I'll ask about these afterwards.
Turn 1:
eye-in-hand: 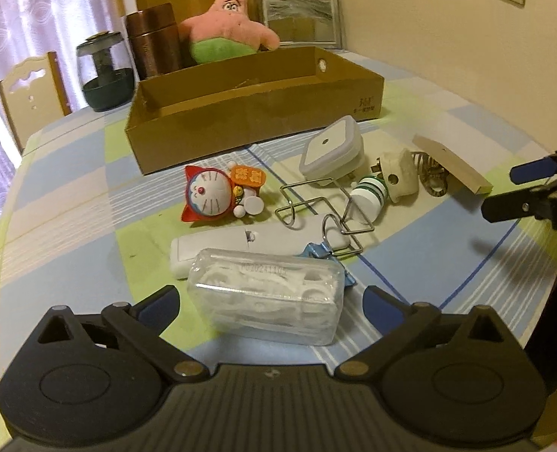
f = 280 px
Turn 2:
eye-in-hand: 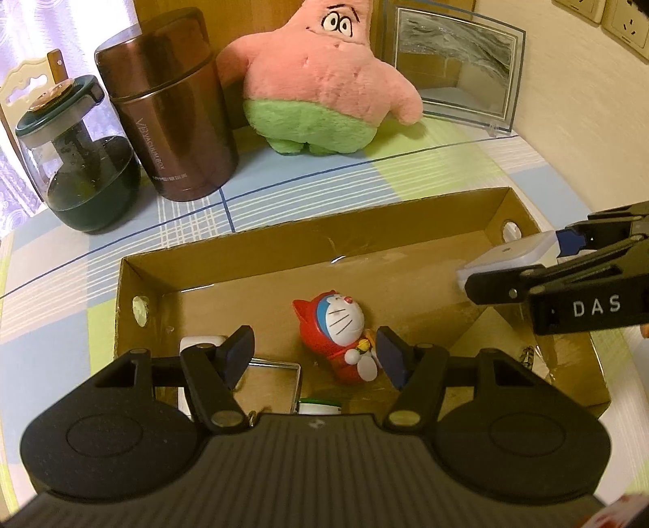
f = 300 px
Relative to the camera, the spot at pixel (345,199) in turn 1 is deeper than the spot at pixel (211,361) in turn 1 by 97 mm.
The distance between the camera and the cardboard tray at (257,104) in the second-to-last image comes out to 296 mm.
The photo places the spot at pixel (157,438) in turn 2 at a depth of 48 mm.
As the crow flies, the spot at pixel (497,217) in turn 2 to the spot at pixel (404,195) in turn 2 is 101 mm.
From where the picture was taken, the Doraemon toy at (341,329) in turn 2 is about 188 mm away.
